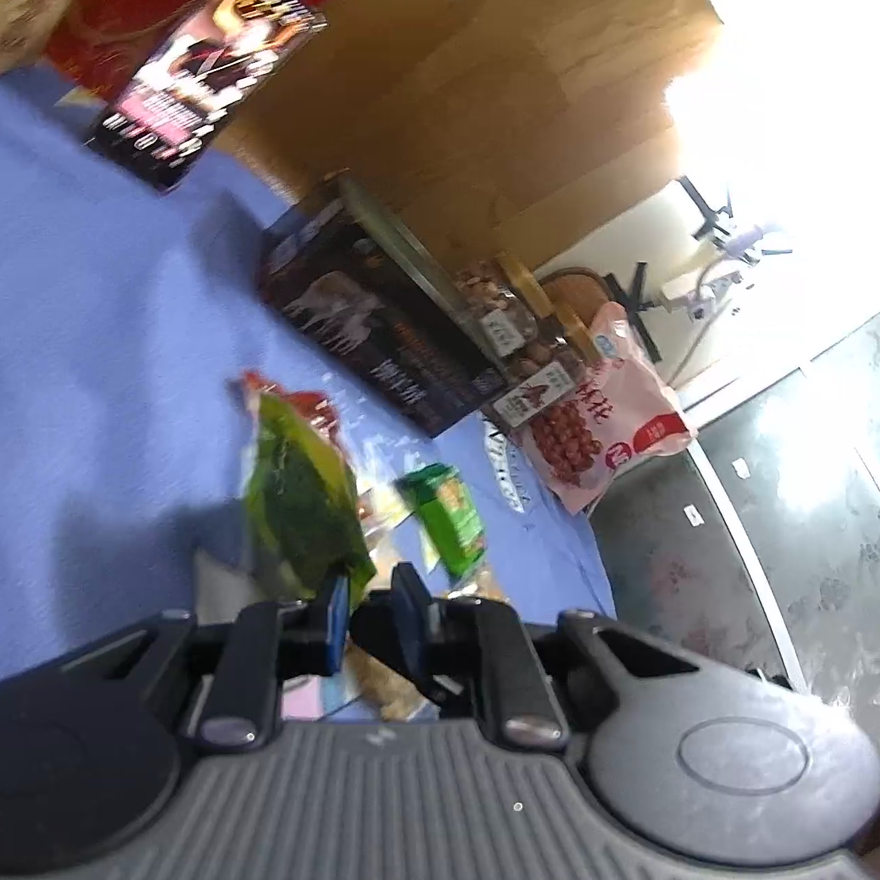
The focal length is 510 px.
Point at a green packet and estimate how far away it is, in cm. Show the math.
Position in the image: (434, 492)
Opposite edges: (421, 469), (476, 562)
Size in the image = √((476 - 421)² + (562 - 469)²) = 108 px
Actual size ≈ 7.7 cm
Distance = focal length · actual size / size in the image = 510 · 7.7 / 108 = 36.4 cm
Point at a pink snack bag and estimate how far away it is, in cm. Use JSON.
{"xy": [622, 414], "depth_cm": 65.4}
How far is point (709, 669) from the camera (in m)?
0.067
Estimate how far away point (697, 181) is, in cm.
51.1
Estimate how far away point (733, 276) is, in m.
0.578
